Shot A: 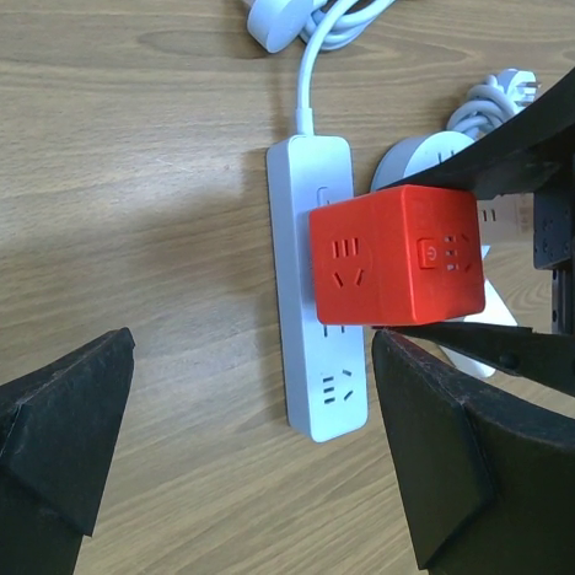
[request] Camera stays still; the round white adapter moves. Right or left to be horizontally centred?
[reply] left
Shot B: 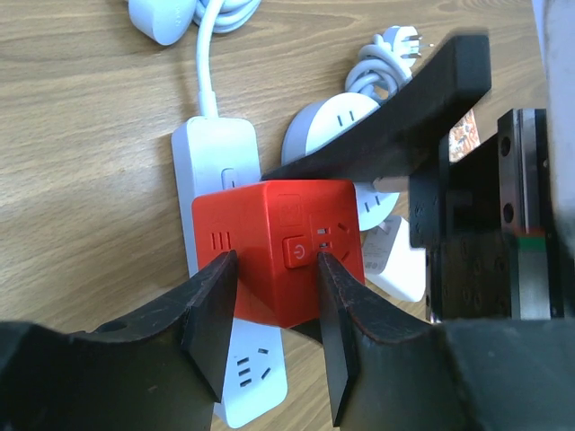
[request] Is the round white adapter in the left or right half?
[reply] left
